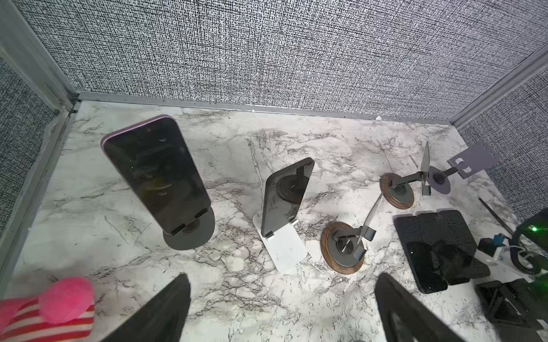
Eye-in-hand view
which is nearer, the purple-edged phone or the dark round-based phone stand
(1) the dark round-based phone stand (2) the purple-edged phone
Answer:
(2) the purple-edged phone
